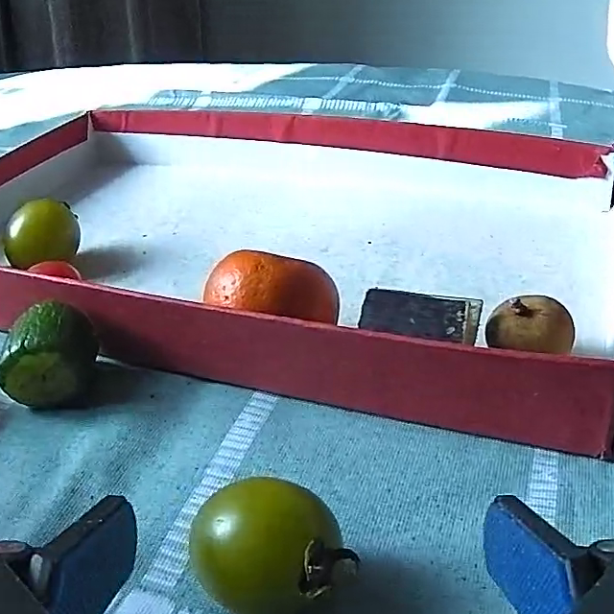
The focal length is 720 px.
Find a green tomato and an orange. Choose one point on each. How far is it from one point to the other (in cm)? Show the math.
Green tomato: pixel (267, 548), depth ≈ 14.7 cm
Orange: pixel (250, 280), depth ≈ 22.1 cm
Gap across the image ≈ 6.3 cm
Depth gap = 22.1 - 14.7 = 7.4 cm
Total distance = √(gap across the image² + depth gap²) = √(6.3² + 7.4²) = 9.7 cm
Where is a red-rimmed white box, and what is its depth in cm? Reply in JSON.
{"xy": [411, 206], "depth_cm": 34.7}
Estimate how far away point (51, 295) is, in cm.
24.0
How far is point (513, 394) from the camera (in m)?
0.197
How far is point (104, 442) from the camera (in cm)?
21.4
